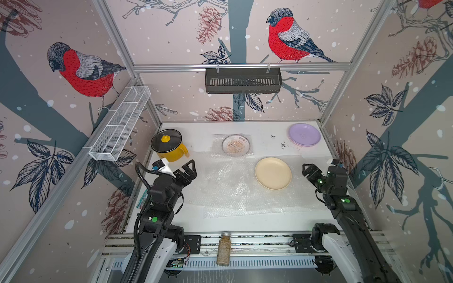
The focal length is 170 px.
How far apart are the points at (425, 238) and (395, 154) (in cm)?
29.5
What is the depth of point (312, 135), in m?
1.137
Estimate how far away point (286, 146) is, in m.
1.097
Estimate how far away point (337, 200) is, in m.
0.568
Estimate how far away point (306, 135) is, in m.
1.144
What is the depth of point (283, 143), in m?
1.106
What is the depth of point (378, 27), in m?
0.786
